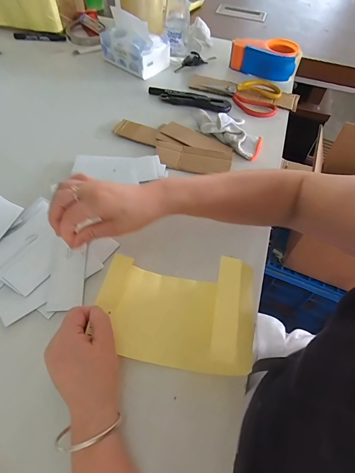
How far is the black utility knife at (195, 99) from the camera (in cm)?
61.8
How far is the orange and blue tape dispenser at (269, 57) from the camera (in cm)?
69.5
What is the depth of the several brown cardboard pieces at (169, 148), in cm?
54.3
